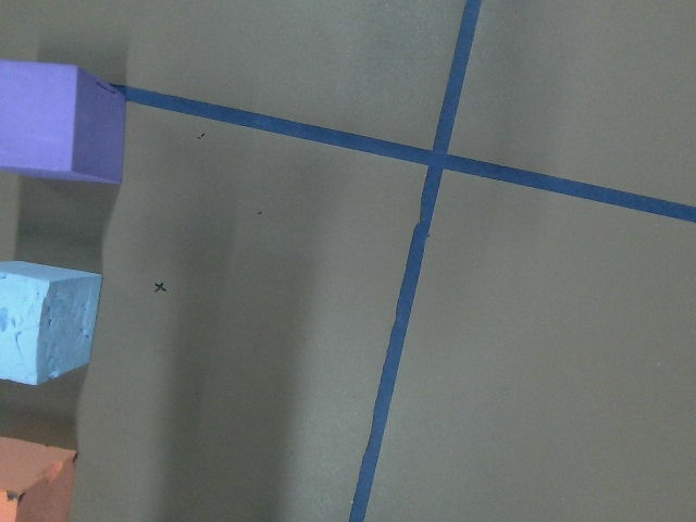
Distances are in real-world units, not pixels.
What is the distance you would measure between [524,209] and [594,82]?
0.312 ft

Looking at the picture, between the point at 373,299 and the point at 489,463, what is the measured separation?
0.452 feet

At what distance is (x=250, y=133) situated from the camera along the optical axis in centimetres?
33.7

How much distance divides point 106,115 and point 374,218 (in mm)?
181

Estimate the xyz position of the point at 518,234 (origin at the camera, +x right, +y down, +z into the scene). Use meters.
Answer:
(0.113, -0.017, 0.337)

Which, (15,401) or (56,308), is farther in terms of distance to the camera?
(15,401)

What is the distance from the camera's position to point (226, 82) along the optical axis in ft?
1.100

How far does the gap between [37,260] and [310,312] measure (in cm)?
18.9

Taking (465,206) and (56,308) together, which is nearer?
(56,308)

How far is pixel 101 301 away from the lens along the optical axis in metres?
0.342

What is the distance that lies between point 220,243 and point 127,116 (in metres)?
0.105

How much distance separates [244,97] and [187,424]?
0.739ft

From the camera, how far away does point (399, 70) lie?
0.334 meters

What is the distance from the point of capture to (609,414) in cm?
34.1

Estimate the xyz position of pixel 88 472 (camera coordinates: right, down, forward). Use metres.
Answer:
(-0.180, 0.147, 0.346)

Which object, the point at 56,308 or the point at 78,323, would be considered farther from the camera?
the point at 78,323

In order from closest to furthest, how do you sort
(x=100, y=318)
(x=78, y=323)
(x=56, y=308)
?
(x=56, y=308) < (x=78, y=323) < (x=100, y=318)

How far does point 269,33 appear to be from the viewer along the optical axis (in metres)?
0.334

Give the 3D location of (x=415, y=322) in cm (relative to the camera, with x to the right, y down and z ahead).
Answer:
(4.5, 4.3, 34.0)

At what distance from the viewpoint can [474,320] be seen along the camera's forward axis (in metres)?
0.339

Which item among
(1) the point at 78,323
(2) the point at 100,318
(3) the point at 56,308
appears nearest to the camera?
(3) the point at 56,308

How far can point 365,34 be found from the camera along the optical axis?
333 mm

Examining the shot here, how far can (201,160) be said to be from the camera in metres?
0.338
